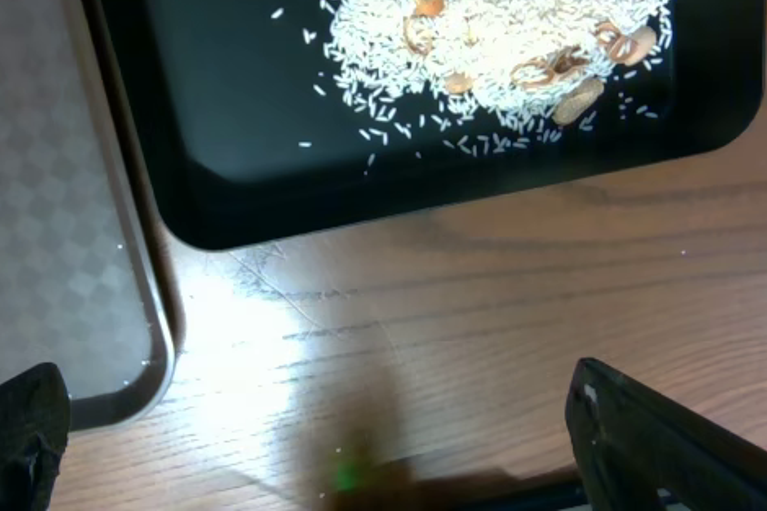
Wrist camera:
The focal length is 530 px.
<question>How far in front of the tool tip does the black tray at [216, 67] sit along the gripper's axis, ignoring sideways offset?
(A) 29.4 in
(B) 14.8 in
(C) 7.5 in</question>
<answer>(C)</answer>
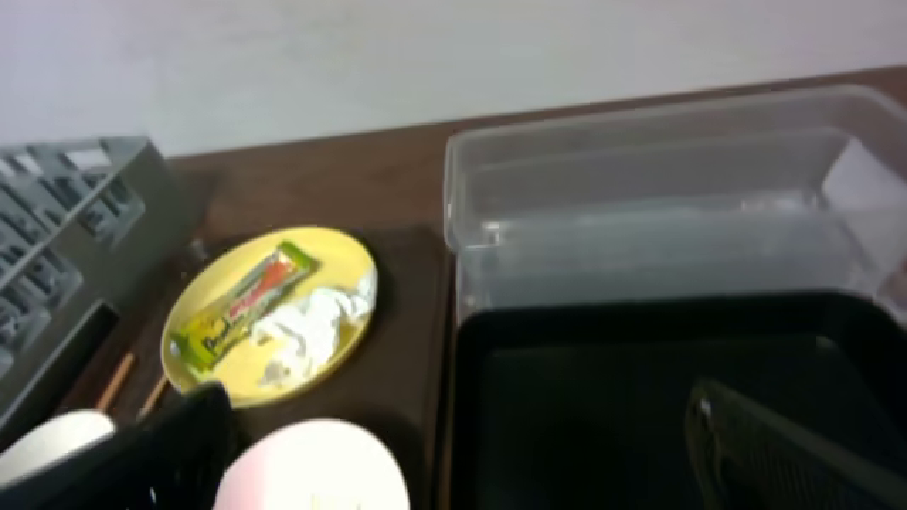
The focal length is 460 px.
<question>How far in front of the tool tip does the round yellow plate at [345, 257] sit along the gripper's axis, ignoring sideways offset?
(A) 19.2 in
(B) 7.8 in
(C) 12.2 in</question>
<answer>(C)</answer>
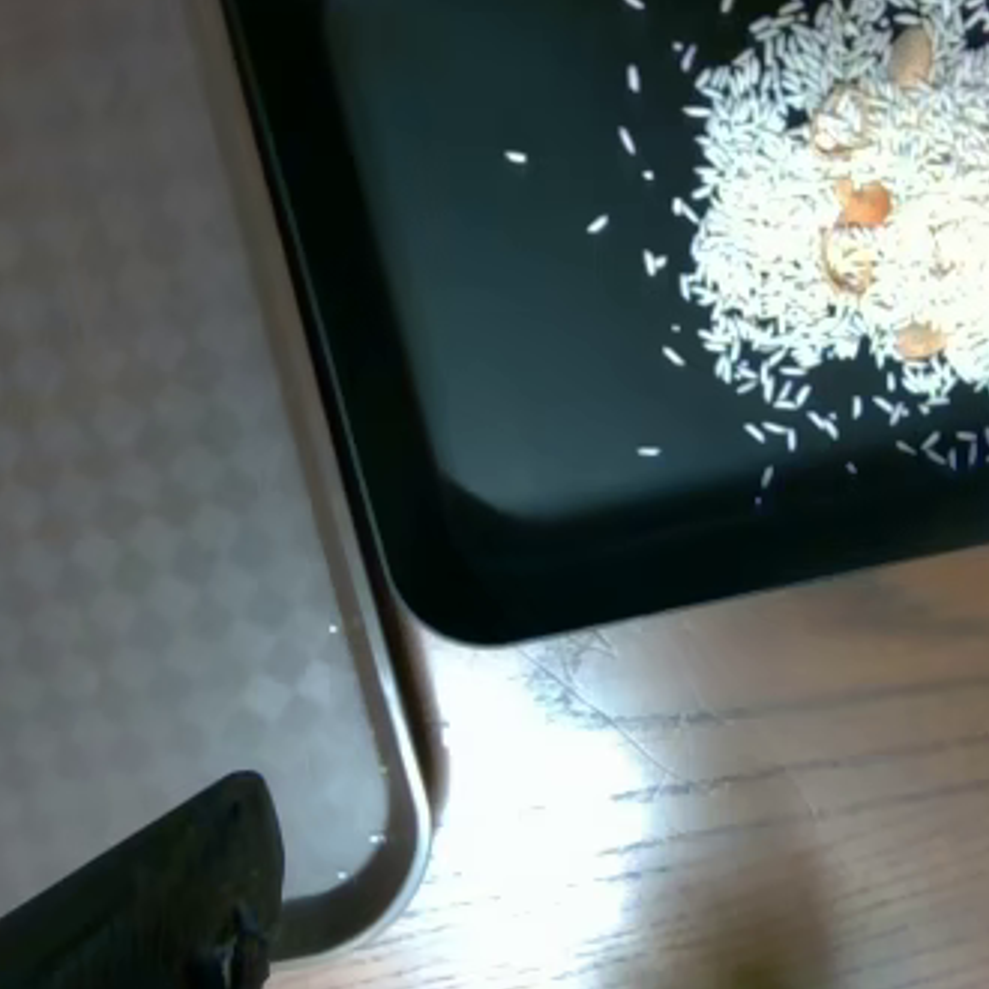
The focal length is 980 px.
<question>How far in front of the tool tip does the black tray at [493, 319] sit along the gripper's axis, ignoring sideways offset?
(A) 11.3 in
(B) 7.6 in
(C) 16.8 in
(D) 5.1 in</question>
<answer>(B)</answer>
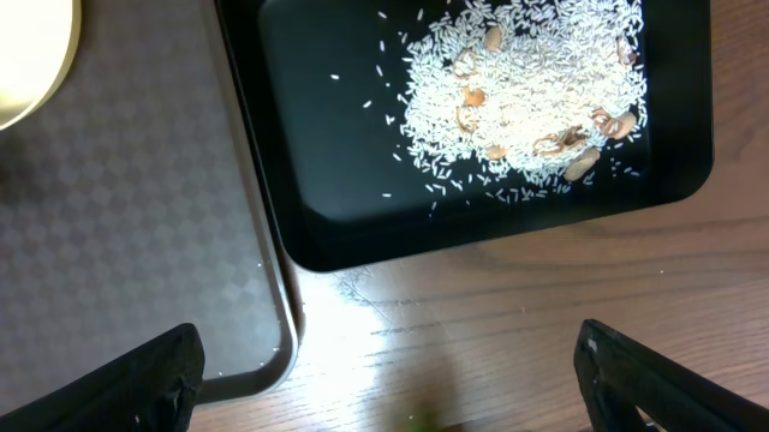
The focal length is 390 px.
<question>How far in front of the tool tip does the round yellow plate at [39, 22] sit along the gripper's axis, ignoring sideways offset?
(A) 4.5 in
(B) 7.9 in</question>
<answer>(B)</answer>
